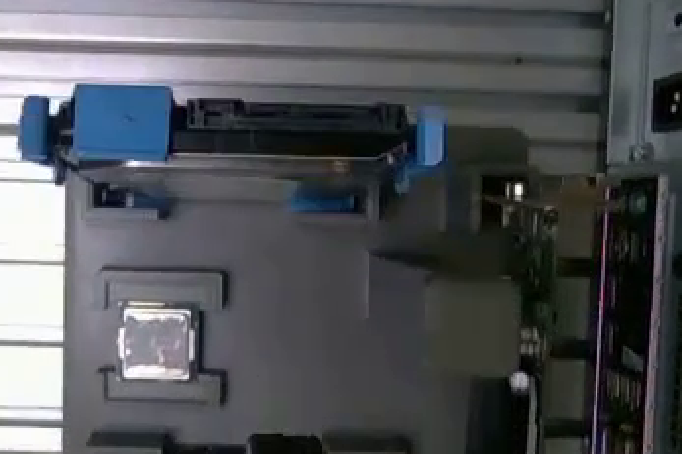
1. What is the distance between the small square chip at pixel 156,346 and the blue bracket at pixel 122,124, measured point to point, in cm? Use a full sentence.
From the small square chip at pixel 156,346 to the blue bracket at pixel 122,124 it is 16.3 cm.
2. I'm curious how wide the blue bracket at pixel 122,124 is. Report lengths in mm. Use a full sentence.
In reality, the blue bracket at pixel 122,124 is 27 mm wide.
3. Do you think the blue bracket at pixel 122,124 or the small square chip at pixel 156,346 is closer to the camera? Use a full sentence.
Measured from the camera, the closer of the blue bracket at pixel 122,124 and the small square chip at pixel 156,346 is the blue bracket.
